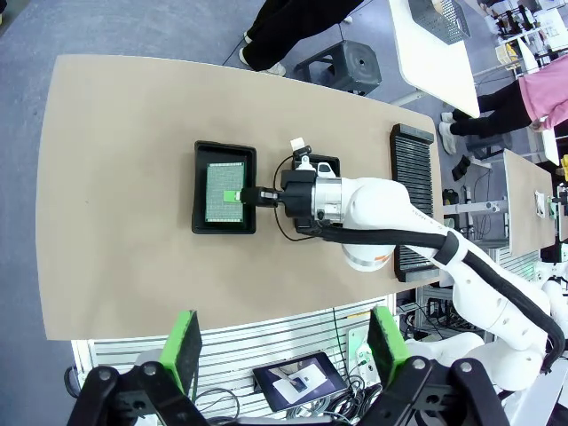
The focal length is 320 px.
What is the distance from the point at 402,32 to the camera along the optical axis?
41.21 inches

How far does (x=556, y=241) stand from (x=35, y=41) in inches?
159.11

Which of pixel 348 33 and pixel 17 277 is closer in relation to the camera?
pixel 17 277

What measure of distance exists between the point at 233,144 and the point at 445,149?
8.631 feet

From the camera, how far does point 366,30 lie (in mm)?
2187

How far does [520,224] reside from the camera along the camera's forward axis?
1.54m

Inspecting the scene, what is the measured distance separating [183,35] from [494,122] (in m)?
2.35

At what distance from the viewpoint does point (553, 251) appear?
217.6 cm

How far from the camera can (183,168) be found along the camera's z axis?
0.64m

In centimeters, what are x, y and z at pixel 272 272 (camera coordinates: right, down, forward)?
(-2.8, 12.8, 73.0)

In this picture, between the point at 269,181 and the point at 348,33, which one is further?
the point at 348,33

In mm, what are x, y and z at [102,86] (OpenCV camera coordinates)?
(-379, -273, 556)

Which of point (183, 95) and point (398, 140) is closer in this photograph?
point (183, 95)

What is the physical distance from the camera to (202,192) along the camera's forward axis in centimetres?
65.9

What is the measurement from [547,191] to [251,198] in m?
2.54

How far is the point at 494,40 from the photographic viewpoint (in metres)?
3.90

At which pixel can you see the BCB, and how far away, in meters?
(224,190), 0.681 meters

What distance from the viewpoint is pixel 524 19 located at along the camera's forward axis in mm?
3495
